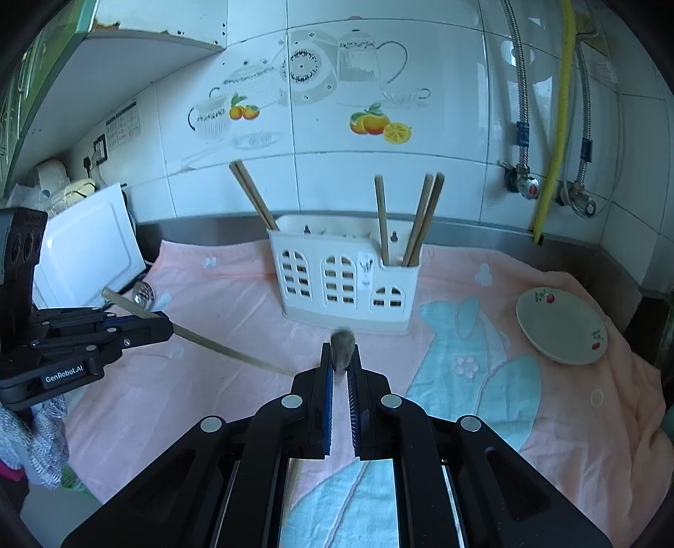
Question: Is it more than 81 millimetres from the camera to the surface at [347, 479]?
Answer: Yes

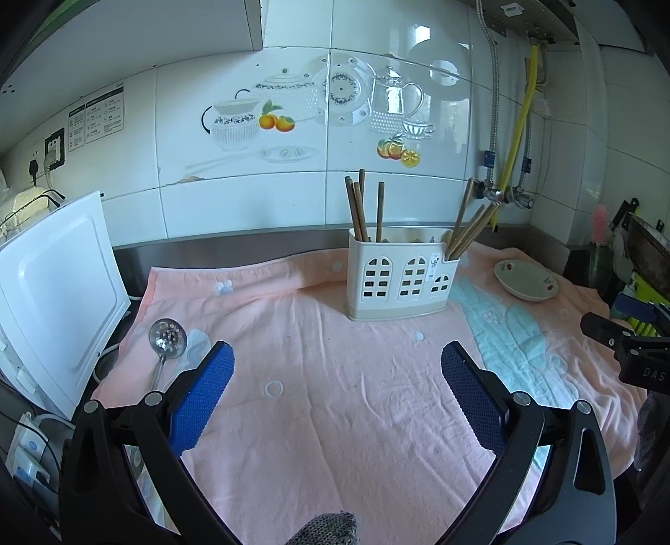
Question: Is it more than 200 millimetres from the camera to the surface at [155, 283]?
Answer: Yes

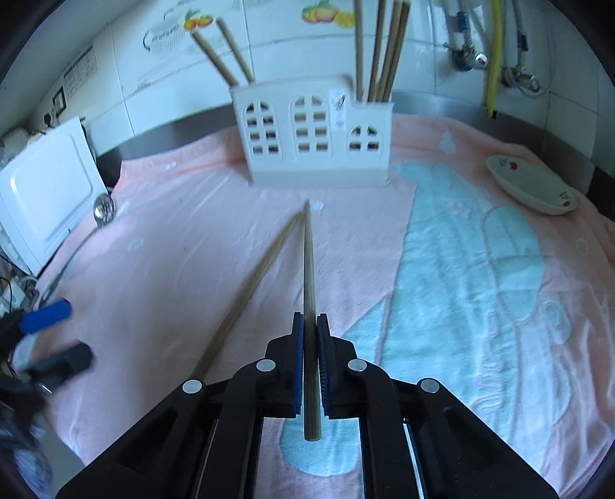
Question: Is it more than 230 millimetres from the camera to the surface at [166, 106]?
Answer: Yes

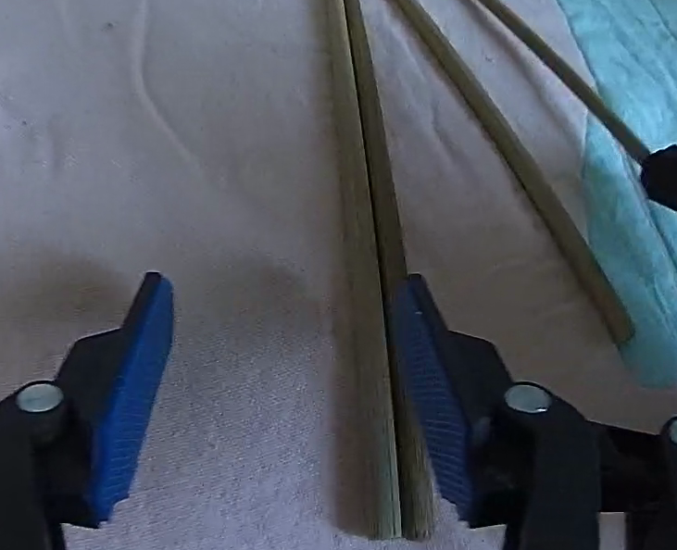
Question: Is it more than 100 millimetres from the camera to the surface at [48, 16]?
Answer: Yes

